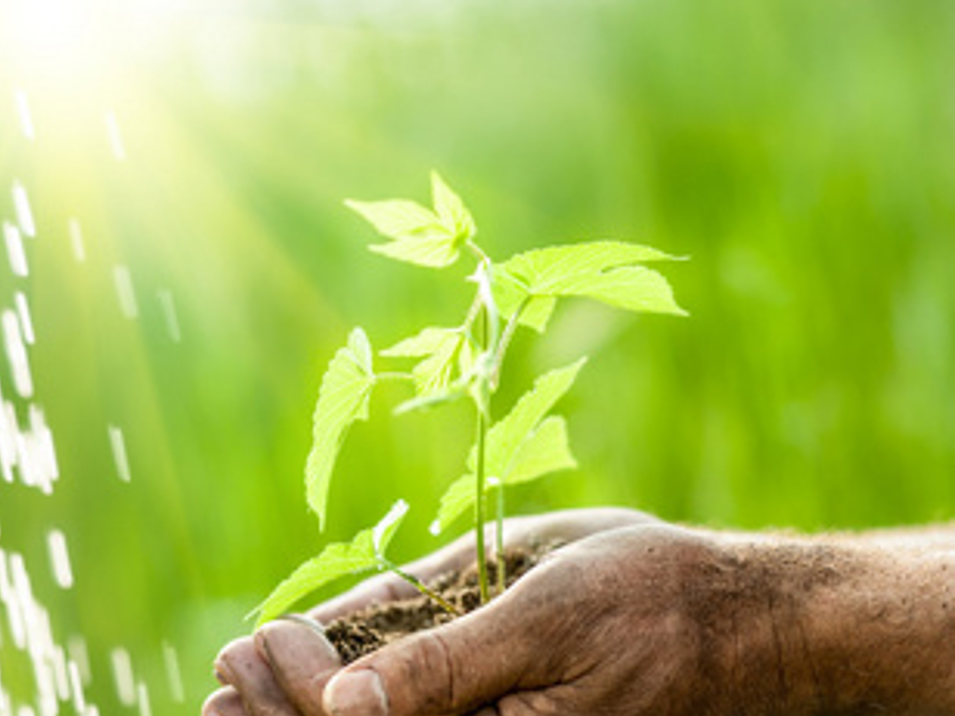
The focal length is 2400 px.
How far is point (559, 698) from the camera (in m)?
0.747
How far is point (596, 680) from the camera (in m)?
0.743
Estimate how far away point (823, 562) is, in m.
0.804
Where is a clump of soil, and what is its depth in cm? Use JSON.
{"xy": [423, 605], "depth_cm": 81.4}
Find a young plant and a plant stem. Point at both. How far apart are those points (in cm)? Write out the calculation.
Young plant: pixel (466, 379), depth ~ 70.6 cm
Plant stem: pixel (479, 438), depth ~ 73.4 cm
Offset across the image ~ 1.8 cm
Depth offset = 73.4 - 70.6 = 2.8 cm
Total distance = sqrt(offset across the image**2 + depth offset**2) = sqrt(1.8**2 + 2.8**2) = 3.3 cm
